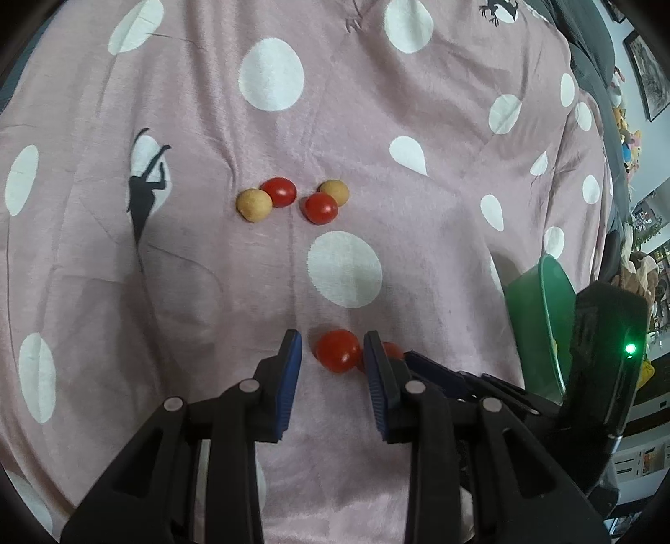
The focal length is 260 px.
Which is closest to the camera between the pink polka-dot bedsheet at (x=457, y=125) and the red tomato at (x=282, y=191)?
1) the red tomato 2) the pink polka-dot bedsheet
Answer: 1)
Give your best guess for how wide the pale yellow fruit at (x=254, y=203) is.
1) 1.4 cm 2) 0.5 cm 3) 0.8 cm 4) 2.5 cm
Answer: 4)
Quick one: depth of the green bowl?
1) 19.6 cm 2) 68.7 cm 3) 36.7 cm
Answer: 1)
